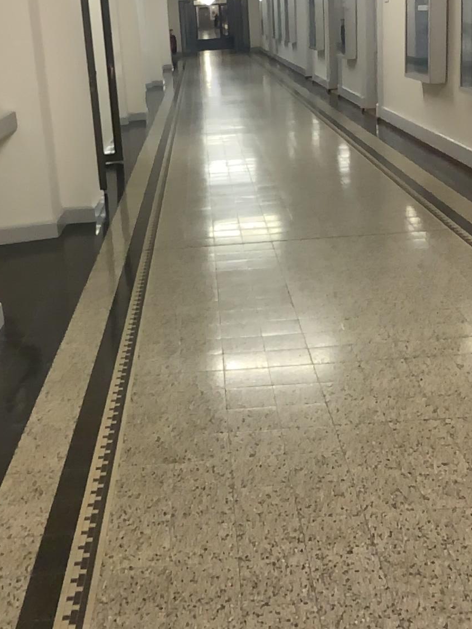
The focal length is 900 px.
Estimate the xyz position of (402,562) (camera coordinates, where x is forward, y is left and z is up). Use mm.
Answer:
(2616, -466, -689)

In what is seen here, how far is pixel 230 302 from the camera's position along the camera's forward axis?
486 centimetres

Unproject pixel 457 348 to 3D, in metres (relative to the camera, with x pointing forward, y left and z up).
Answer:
(4.07, -0.99, -0.15)

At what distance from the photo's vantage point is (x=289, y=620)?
240 cm

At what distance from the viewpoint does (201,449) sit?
3.31 m

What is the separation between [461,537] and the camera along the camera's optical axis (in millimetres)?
2710

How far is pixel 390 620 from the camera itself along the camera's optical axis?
2.39 meters

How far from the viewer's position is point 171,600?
98.4 inches

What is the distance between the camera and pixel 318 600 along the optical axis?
2475 mm

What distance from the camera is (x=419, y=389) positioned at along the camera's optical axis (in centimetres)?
368

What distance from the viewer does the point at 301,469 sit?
313 centimetres
